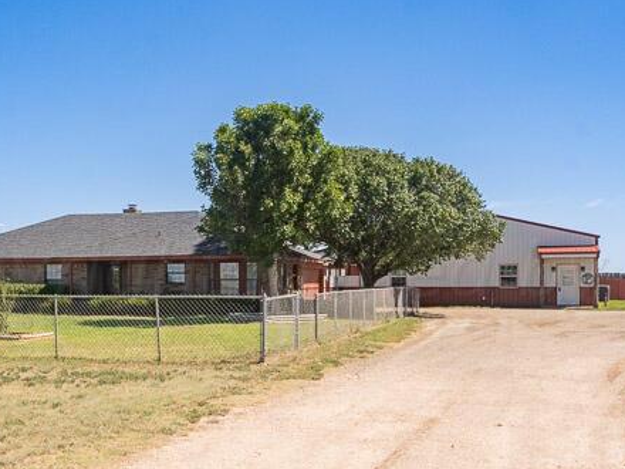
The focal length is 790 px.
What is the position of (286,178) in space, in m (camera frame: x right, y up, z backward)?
(-1.12, 2.18, -31.60)

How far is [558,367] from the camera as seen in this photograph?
57.0 feet

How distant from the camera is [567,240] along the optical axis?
48.6m

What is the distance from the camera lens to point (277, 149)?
103 feet

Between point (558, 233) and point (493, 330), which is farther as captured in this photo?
point (558, 233)

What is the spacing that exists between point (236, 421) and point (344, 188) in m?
25.5

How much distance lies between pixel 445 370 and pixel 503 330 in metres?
12.5

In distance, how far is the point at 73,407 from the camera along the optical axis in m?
11.3

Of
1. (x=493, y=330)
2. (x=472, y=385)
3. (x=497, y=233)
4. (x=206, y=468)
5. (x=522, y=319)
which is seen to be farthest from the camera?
(x=497, y=233)

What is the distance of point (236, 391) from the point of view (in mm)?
12900

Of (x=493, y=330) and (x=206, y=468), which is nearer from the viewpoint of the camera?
(x=206, y=468)

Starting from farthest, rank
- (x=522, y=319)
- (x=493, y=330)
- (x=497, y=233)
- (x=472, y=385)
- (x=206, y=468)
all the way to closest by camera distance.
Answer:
(x=497, y=233) > (x=522, y=319) > (x=493, y=330) > (x=472, y=385) > (x=206, y=468)

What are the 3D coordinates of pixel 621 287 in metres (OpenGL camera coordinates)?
(20.49, -3.73, -57.27)

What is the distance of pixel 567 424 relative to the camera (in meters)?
10.8

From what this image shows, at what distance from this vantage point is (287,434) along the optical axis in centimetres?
968

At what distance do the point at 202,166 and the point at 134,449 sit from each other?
24810mm

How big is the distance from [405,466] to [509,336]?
18389mm

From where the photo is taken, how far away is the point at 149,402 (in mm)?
11711

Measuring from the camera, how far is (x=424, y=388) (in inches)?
541

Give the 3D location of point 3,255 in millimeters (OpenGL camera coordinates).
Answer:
(-16519, -1081, -40473)

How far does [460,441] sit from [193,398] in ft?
14.6

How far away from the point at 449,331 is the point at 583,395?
14143 millimetres

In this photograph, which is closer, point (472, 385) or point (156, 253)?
point (472, 385)
